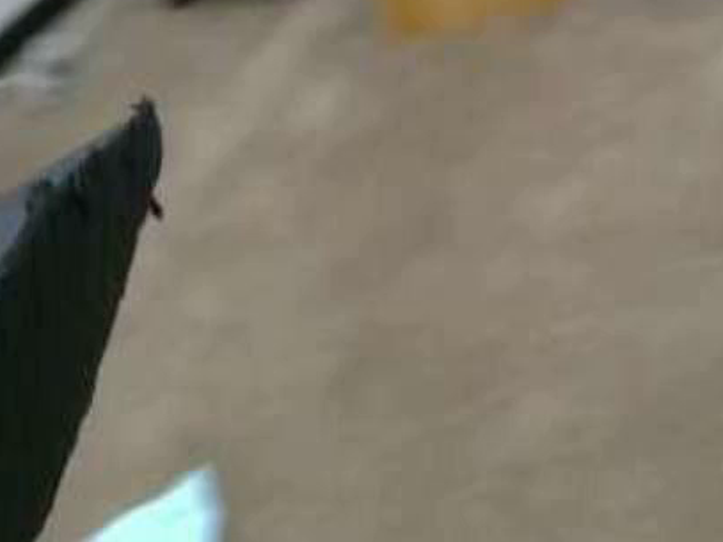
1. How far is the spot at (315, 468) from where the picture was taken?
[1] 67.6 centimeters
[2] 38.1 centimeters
1
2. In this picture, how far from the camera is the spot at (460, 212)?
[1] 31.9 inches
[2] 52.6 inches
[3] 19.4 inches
1
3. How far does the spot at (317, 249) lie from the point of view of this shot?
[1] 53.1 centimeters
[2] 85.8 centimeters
2
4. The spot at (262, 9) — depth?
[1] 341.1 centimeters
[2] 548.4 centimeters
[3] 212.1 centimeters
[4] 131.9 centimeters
4
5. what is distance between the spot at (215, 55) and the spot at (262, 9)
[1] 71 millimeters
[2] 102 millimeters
2
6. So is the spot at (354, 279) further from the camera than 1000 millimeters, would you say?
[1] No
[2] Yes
1
